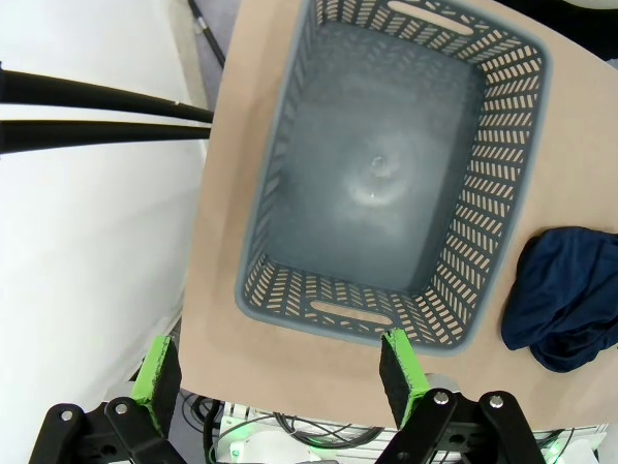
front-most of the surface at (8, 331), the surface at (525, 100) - The surface at (525, 100).
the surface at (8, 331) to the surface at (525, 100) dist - 27 inches.
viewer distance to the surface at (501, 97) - 14 inches.
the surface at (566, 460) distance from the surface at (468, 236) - 33 inches.
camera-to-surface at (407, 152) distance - 16 inches.
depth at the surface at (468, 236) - 15 inches.
